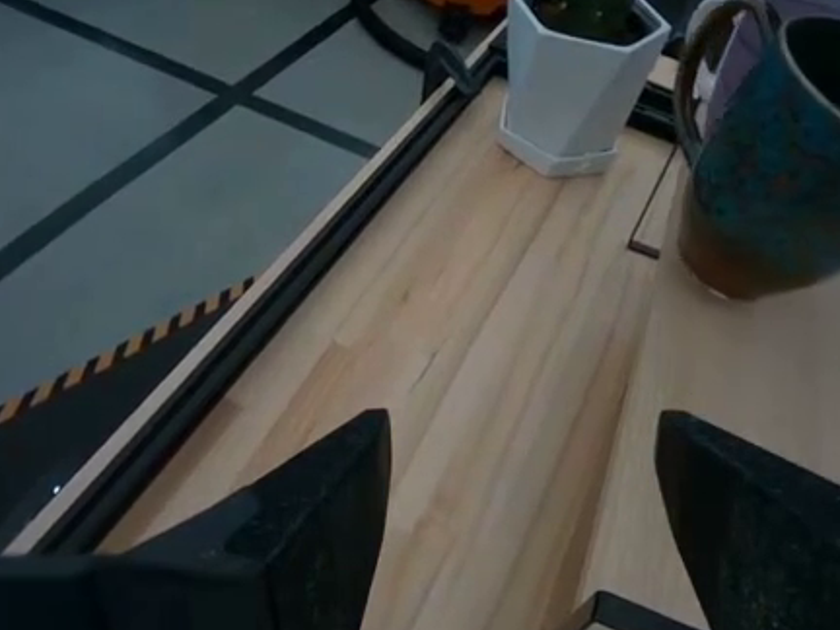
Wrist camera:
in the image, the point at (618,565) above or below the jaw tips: below
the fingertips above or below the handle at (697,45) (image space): below
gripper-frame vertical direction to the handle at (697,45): up
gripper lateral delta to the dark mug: 126 millimetres to the right
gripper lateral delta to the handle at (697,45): 100 millimetres to the right
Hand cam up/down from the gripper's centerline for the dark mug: up
